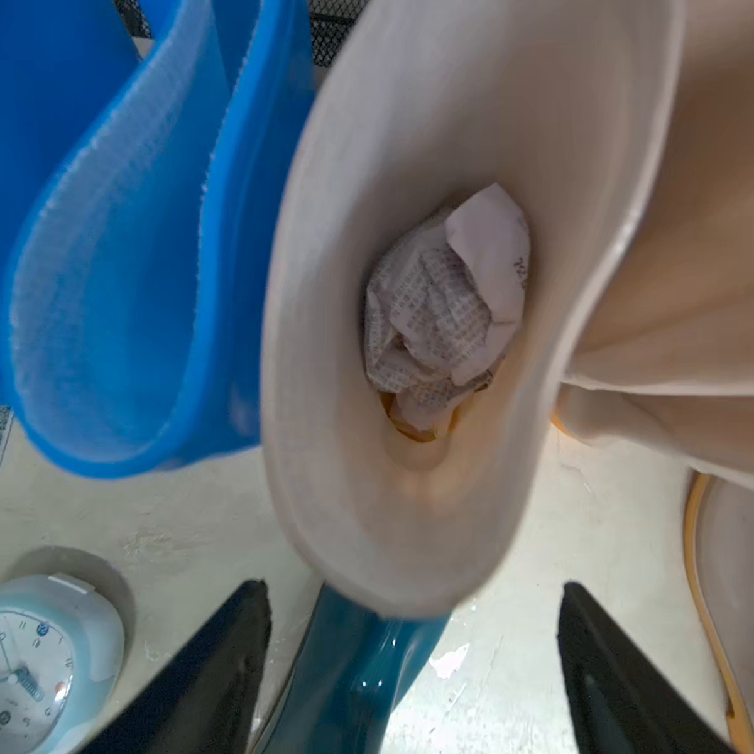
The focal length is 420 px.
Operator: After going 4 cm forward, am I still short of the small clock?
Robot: yes
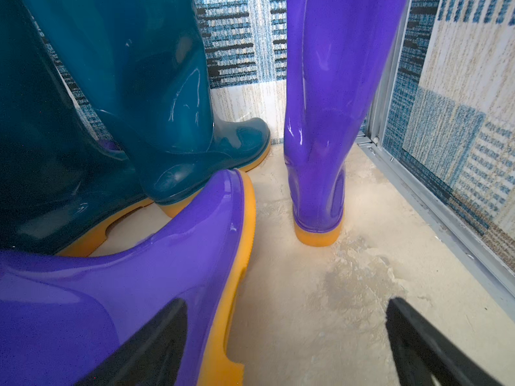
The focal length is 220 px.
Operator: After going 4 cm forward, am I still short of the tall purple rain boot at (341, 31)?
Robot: yes
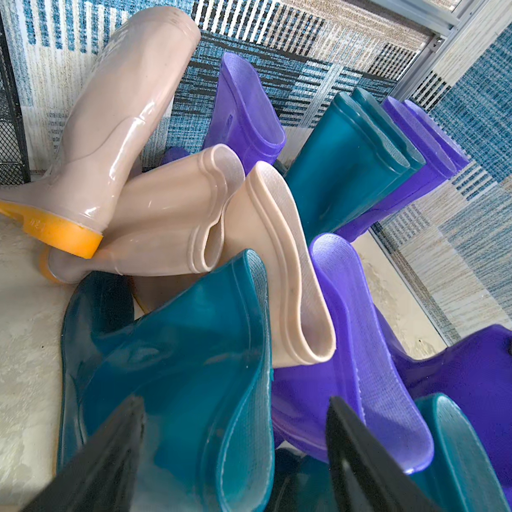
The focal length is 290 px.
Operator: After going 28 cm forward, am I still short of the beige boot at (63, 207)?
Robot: no
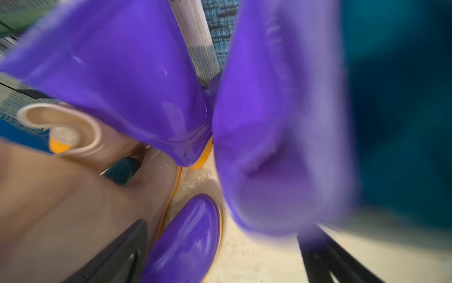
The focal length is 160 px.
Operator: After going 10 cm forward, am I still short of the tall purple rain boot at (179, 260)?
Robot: no
